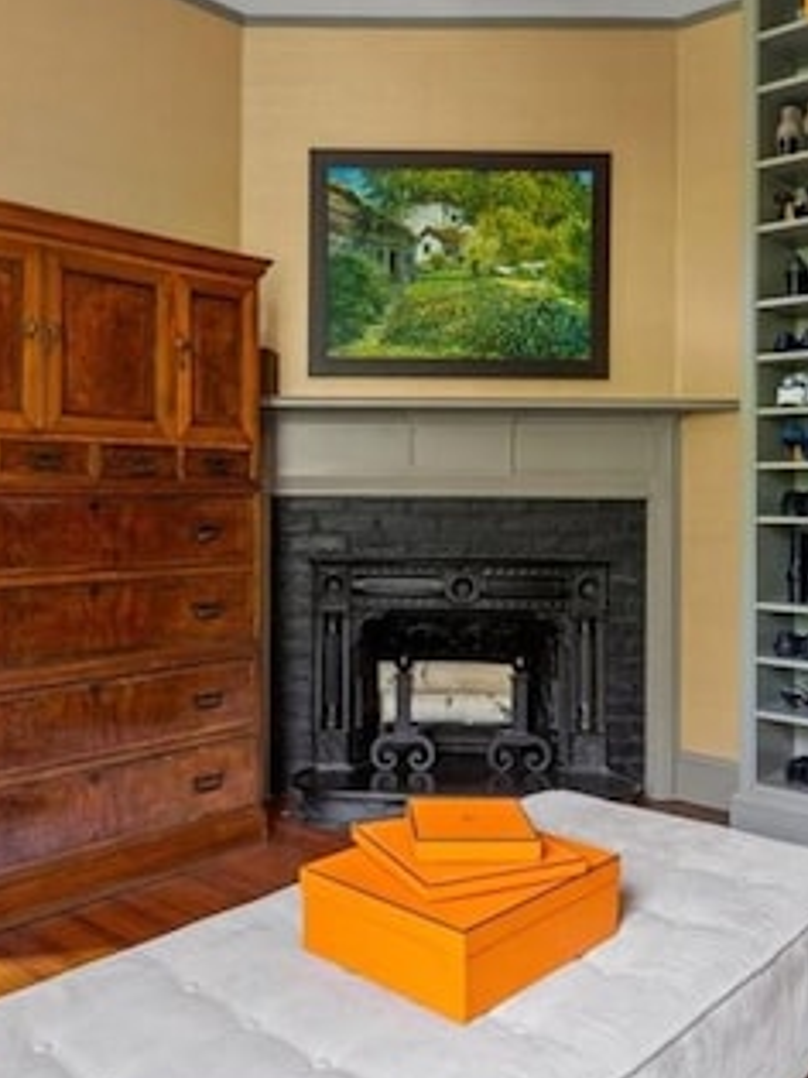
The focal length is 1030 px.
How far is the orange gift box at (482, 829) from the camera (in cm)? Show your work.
Edge pixels: (408, 828), (538, 830)
Actual span ≈ 21.6 cm
Span in pixels = √((538 − 408)² + (830 − 828)²) = 130 px
Depth = focal length × actual span ÷ span in pixels = 1030 × 21.6 ÷ 130 = 171.1 cm
